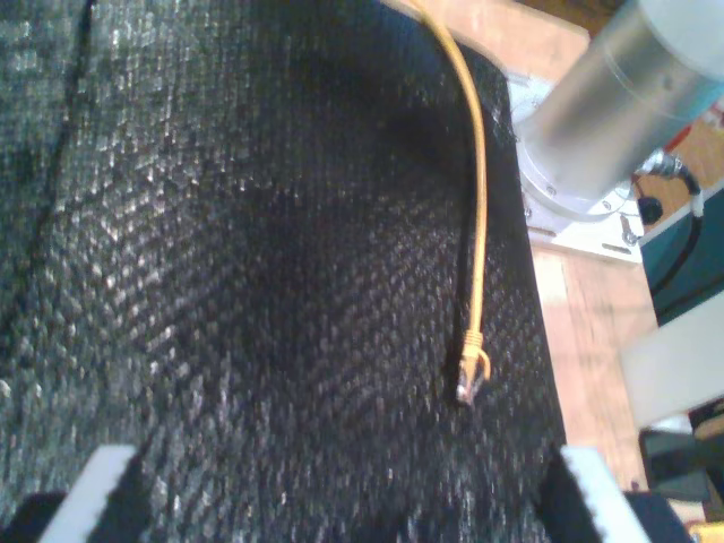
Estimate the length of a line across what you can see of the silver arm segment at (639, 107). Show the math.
Real span ≈ 9.4 cm
Opposite edges: (588, 47), (668, 140)
Apparent span = √((668 − 588)² + (140 − 47)²) = 123 px
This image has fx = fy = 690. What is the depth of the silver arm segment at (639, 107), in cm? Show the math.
Depth = focal length × real span ÷ apparent span = 690 × 9.4 ÷ 123 = 52.7 cm
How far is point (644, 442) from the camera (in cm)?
47.5
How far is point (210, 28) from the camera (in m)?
0.419
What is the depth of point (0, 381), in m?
0.277
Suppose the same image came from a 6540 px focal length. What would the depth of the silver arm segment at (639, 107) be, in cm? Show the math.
Depth = focal length × real span ÷ apparent span = 6540 × 9.4 ÷ 123 = 499.8 cm
